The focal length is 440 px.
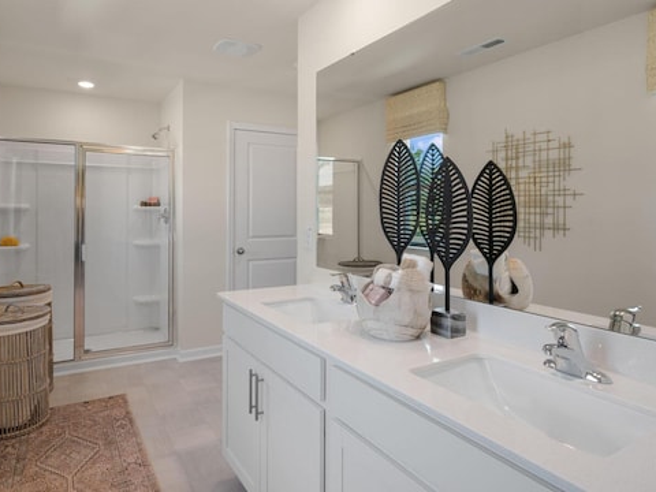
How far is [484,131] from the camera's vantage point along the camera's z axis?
1.51 m

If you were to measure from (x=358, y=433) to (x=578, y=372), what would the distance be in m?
0.56

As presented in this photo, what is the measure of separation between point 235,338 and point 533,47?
153 cm

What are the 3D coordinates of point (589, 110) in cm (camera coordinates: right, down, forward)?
(69, -36, 124)

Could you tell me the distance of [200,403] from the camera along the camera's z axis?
2.90 metres

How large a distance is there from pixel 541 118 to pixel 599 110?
156 millimetres

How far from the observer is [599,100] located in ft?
4.00

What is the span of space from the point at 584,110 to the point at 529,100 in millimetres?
170

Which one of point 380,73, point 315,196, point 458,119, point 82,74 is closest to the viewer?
point 458,119

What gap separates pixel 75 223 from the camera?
11.5 ft

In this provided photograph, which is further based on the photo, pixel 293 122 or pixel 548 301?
pixel 293 122

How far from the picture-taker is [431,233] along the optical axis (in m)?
1.66

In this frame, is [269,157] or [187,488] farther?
[269,157]

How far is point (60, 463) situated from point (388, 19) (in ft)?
8.61

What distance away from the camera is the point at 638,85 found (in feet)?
3.76

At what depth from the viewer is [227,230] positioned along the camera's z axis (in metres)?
3.87

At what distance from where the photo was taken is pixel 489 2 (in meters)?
1.48

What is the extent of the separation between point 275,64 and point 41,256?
8.10 feet

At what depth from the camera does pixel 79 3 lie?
7.63ft

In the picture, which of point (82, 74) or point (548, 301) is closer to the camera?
point (548, 301)

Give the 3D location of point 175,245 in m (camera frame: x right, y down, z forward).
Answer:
(-1.38, -0.01, 3.85)

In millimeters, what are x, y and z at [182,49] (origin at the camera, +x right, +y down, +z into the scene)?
(-1031, -1385, 3021)

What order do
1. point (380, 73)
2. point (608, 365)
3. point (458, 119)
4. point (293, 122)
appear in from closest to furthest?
point (608, 365)
point (458, 119)
point (380, 73)
point (293, 122)
